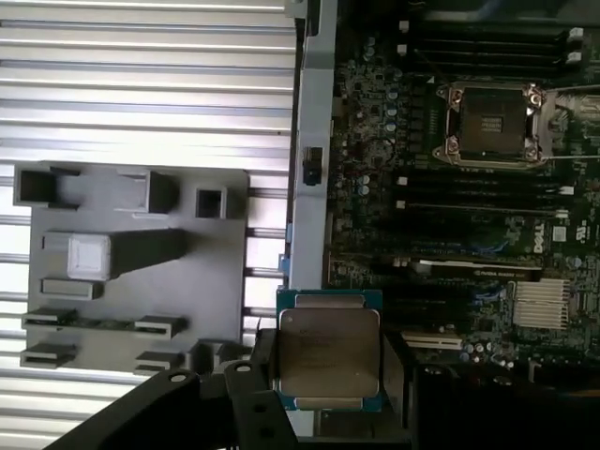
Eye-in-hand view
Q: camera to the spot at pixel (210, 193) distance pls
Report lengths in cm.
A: 33.2
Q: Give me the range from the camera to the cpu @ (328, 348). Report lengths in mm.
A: 157
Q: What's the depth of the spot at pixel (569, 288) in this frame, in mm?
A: 333
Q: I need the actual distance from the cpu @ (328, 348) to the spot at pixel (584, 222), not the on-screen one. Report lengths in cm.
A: 31.0
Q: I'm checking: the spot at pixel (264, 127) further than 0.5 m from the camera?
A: No
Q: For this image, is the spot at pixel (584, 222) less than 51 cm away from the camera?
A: Yes
